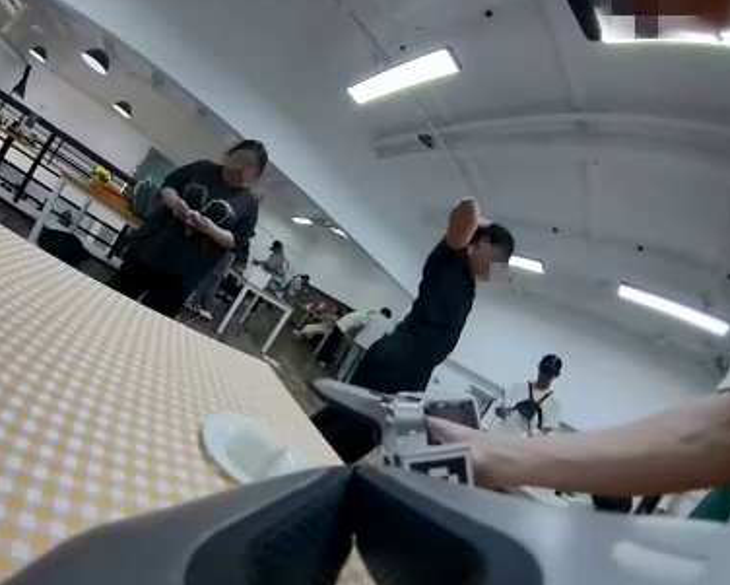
How far from the camera would you say the spot at pixel (98,391) is? (Unit: centimetres) Tell me briefly. Answer: 23 cm or so.
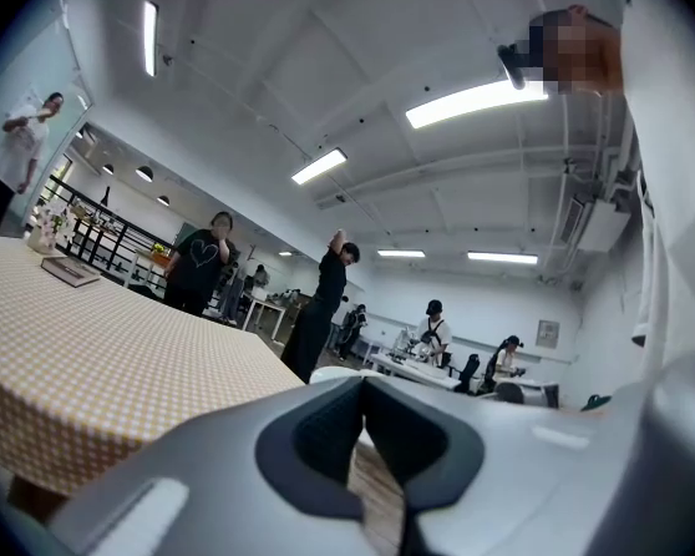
How far from the camera would you say the spot at pixel (191,183) is? (Unit: centimetres) Tell me briefly. Answer: 271 cm or so.
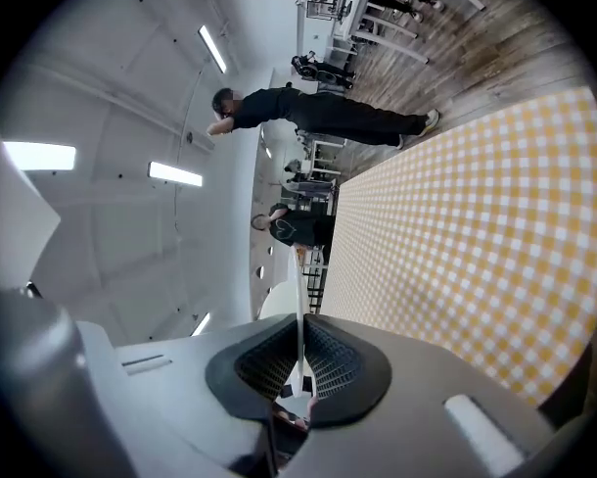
How far from the camera would you say the spot at pixel (194,261) is? (Unit: centimetres) Tell me briefly. Answer: 347 cm or so.
